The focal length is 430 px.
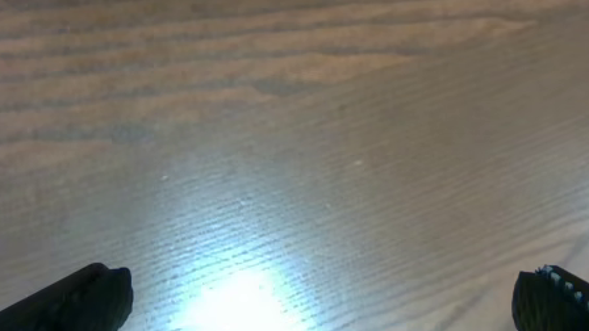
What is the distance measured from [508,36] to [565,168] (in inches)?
4.65

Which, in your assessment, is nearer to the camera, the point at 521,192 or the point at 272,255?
the point at 272,255

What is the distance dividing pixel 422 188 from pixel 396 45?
3.80 inches

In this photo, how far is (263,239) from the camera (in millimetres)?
258

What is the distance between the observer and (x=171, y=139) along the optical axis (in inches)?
9.18

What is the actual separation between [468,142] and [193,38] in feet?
0.629

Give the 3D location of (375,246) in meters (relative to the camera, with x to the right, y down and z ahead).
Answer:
(0.053, 0.053, 0.281)

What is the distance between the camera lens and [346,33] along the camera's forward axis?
24.9cm

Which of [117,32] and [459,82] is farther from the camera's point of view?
[459,82]

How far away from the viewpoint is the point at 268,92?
24.3 centimetres

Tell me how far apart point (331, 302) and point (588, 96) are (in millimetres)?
251

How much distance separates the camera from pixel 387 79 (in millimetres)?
262

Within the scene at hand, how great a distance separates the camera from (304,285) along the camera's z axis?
27.1 cm

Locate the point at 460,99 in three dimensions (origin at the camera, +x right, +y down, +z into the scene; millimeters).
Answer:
(113, -45, 280)

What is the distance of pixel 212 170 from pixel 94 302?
15.2 cm

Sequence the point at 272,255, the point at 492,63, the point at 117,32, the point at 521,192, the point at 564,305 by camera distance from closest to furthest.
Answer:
the point at 564,305 → the point at 117,32 → the point at 272,255 → the point at 492,63 → the point at 521,192

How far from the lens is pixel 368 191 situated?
272 mm

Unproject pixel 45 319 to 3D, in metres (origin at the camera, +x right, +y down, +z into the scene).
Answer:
(-0.042, 0.026, 0.077)

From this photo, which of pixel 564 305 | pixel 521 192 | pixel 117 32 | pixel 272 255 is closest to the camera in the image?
pixel 564 305

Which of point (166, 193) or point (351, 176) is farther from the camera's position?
point (351, 176)

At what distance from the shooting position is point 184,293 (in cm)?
25.0

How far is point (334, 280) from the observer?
10.90 inches
